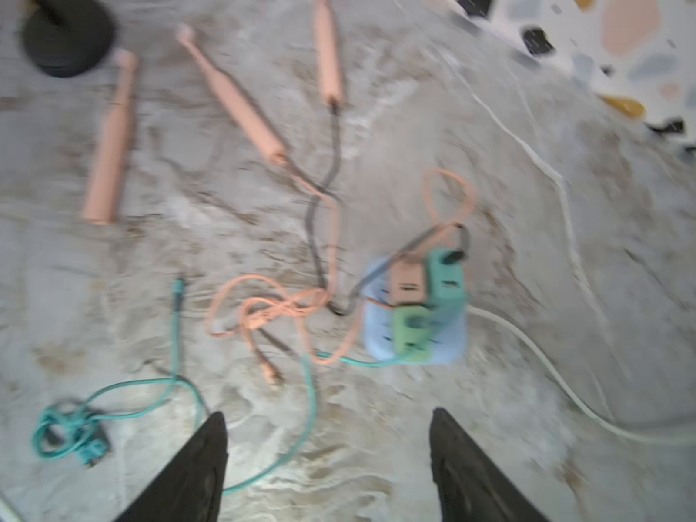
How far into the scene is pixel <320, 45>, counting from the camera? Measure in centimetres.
roughly 36.3 centimetres
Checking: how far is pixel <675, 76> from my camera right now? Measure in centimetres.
roughly 36.5 centimetres
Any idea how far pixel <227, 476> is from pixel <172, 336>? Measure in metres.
roughly 0.137 metres
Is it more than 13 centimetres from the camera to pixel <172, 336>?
yes
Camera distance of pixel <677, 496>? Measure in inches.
roughly 11.6 inches
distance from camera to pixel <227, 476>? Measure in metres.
roughly 0.268 metres
